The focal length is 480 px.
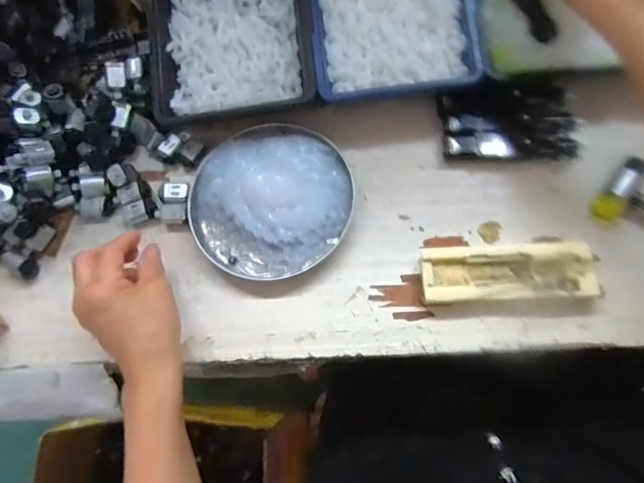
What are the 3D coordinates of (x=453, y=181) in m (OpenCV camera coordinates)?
(0.122, -0.055, 0.431)

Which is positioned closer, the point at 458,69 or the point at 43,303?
the point at 458,69

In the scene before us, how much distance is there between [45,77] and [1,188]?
12.0 cm

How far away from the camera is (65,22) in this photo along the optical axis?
476 millimetres

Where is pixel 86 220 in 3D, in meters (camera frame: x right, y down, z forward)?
(-0.218, -0.021, 0.463)

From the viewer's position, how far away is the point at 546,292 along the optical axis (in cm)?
37.7

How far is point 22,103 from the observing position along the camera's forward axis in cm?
41.5

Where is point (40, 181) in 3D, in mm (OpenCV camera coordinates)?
(-235, -51, 418)

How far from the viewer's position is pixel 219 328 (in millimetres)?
420

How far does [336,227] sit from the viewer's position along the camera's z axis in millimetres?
427

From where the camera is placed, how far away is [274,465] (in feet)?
2.282

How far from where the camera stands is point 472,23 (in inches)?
15.92

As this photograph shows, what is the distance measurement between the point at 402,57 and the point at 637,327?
306mm

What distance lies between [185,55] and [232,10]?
0.066m

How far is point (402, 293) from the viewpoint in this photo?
412mm

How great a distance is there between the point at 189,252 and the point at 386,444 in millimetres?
255

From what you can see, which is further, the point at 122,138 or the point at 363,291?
the point at 122,138

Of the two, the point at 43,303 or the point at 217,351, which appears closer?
the point at 217,351

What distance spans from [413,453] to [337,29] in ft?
1.304

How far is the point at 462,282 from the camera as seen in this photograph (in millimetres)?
394

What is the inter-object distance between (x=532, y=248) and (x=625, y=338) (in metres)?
0.103
